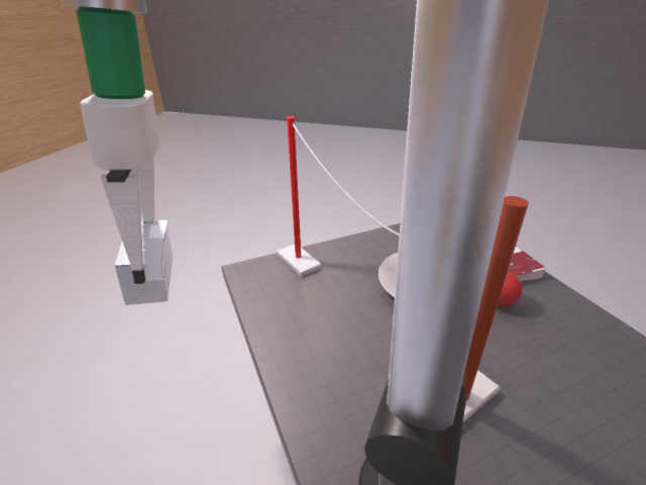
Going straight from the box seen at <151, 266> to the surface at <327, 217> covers 2.028m.
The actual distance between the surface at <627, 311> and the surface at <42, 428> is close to 2.271m.
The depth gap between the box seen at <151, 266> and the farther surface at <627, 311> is 1.273m.
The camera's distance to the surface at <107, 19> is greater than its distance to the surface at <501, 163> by 0.094m.
